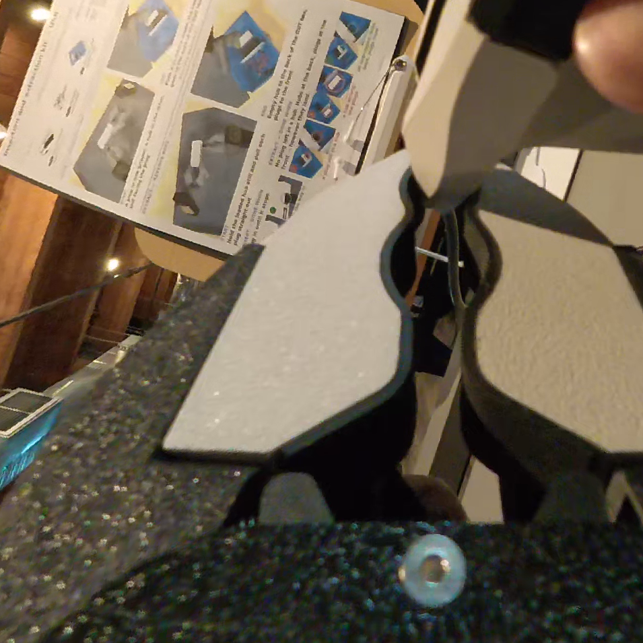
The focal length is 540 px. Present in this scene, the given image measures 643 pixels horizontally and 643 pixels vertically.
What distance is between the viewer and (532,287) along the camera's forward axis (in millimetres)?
83

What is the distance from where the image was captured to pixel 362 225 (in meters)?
0.100

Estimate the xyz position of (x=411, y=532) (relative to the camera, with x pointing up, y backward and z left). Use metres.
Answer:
(-0.020, -0.058, -0.010)

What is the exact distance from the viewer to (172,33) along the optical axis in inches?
22.22

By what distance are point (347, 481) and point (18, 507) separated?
1.40 inches

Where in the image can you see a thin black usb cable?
(454, 264)

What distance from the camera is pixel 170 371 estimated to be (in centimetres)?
8.2

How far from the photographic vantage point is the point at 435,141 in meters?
0.088

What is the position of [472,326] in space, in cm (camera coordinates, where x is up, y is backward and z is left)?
(0.0, -7.9, -2.3)

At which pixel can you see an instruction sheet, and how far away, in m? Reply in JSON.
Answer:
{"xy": [206, 103], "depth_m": 0.558}

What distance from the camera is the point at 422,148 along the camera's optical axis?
0.312 feet

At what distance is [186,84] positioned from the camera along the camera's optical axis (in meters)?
0.563

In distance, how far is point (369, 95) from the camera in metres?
0.507
